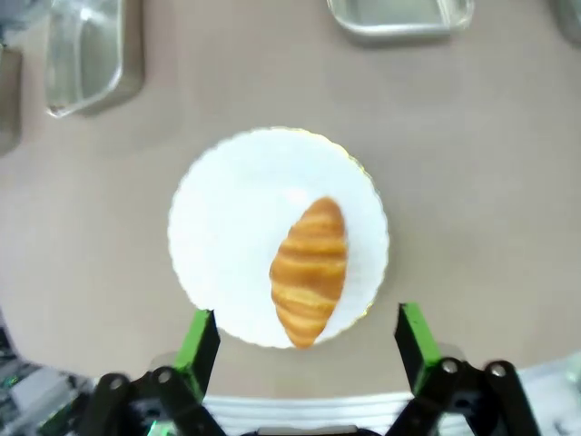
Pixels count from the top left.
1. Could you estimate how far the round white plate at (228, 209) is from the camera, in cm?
31.7 centimeters
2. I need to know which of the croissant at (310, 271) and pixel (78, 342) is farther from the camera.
Pixel (78, 342)
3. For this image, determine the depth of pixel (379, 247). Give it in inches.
11.6 inches
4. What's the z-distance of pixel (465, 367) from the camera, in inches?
3.7 inches
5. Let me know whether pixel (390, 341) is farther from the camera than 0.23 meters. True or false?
True
